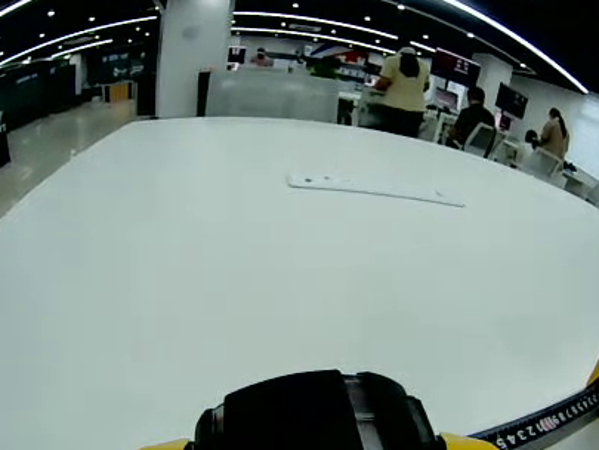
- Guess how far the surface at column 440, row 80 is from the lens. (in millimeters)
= 4058
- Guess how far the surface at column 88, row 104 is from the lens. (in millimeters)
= 4553
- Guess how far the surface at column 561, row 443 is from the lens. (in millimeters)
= 120
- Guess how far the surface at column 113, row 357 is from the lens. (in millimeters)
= 164
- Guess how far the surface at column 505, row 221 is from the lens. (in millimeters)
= 477
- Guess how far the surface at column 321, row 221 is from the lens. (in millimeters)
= 355
